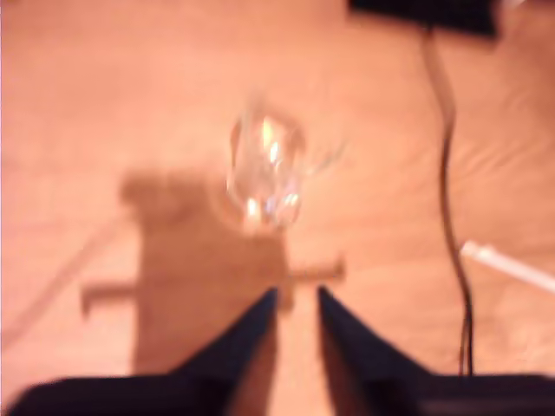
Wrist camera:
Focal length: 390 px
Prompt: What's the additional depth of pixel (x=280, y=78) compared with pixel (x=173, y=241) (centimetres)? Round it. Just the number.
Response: 7

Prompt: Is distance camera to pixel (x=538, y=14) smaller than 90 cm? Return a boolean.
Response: true

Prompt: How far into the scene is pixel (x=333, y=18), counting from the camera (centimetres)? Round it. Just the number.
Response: 41

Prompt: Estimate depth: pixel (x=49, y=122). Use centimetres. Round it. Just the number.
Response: 31

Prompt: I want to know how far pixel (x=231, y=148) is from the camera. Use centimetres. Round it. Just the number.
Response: 34

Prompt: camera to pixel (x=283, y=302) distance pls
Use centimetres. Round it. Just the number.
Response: 31

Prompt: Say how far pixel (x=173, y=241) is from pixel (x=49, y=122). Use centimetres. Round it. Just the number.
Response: 13

